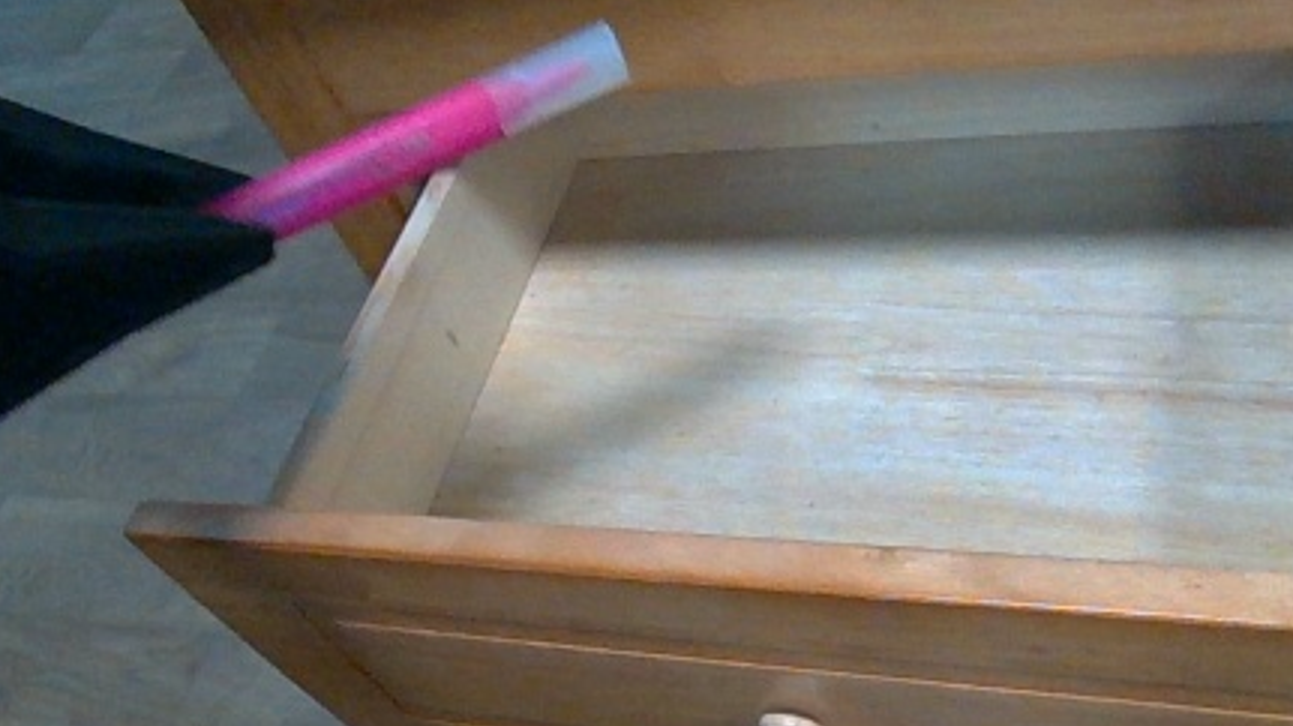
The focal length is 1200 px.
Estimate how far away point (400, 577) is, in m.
0.313
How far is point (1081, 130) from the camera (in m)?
0.459
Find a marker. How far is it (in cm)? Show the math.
Position in the image: (424, 133)
Opposite edges: (238, 224), (623, 49)
Span in the image = √((623 - 238)² + (224 - 49)²) = 423 px
Real span ≈ 10.6 cm
Depth = focal length × real span / span in the image = 1200 × 10.6 / 423 = 30.1 cm
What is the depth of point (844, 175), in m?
0.483
